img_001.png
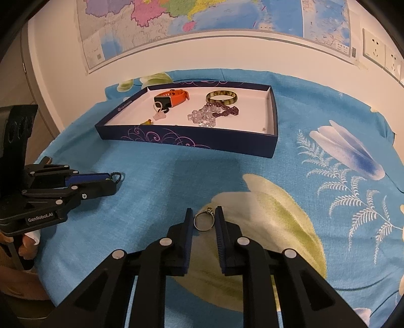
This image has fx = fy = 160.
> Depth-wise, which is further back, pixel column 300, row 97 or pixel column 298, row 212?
Pixel column 300, row 97 is the more distant one.
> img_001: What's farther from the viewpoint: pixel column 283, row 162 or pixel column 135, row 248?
That's pixel column 283, row 162.
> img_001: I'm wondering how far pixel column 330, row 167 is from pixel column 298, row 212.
roughly 0.090 m
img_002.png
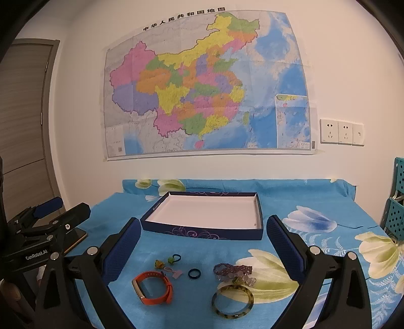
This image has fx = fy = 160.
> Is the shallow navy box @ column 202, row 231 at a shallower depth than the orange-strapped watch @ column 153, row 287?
nope
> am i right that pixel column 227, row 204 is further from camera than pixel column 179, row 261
yep
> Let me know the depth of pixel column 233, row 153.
Depth: 0.530 m.
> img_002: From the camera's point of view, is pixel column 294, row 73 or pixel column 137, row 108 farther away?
The farther one is pixel column 137, row 108.
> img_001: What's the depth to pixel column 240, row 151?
Pixel column 240, row 151 sits about 0.172 m away.
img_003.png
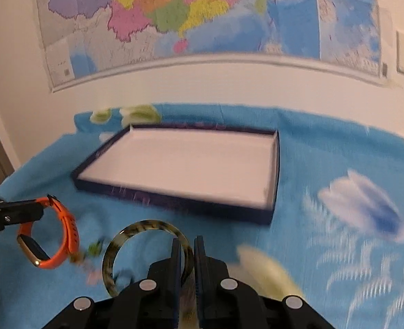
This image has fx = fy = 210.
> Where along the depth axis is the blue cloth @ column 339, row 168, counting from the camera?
Maybe 0.289 m.
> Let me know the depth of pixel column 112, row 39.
Looks like 0.419 m.
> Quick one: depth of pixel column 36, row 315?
The depth is 0.121 m.
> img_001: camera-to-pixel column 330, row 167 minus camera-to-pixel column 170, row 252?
0.071 m farther.
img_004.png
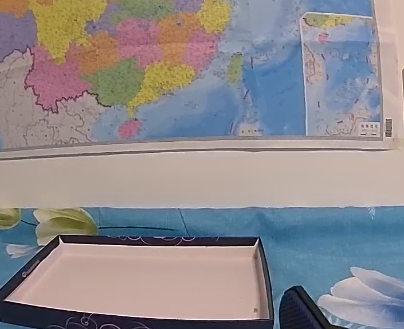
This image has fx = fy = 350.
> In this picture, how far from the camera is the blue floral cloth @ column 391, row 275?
Roughly 0.400 m from the viewpoint.
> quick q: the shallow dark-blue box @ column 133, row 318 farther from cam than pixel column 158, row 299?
nope
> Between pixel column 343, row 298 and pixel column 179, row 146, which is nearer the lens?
Pixel column 343, row 298.
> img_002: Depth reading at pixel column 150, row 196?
0.572 m.
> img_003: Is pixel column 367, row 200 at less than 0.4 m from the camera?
yep
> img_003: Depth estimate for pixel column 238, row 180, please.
Close to 0.281 m.
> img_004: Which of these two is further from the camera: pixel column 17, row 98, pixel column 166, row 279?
Pixel column 17, row 98.
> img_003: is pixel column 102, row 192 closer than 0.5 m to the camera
yep
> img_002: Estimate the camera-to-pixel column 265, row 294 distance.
Roughly 0.168 m.
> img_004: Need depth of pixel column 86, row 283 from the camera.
It's 0.408 m away.
